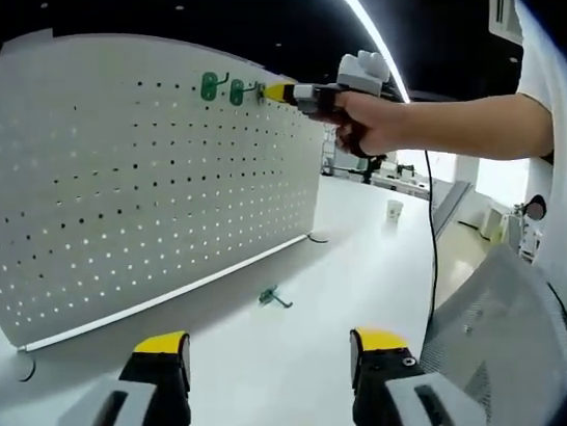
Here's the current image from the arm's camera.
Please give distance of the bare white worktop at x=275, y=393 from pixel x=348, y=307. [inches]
I get 7.7 inches.
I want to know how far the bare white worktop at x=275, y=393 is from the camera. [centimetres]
Approximately 17.2 centimetres.
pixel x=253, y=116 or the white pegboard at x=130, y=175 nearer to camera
The white pegboard at x=130, y=175 is nearer the lens.
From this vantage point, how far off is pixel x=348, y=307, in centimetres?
32.6 centimetres or so.
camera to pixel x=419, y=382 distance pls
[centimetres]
About 4.8 centimetres.
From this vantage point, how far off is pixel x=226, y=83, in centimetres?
28.4 centimetres, roughly.
